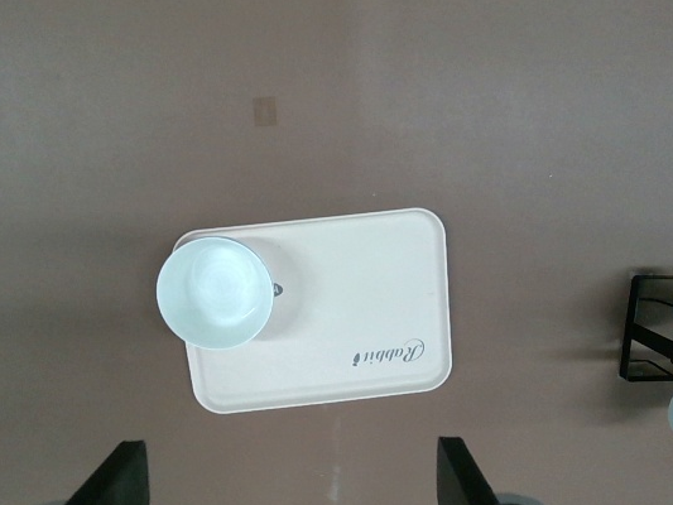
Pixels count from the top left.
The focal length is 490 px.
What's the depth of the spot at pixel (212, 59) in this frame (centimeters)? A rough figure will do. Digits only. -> 52
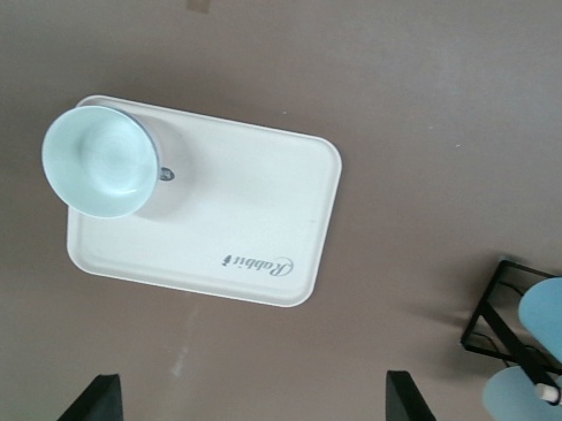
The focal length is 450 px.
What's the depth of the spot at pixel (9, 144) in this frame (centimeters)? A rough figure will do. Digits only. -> 52
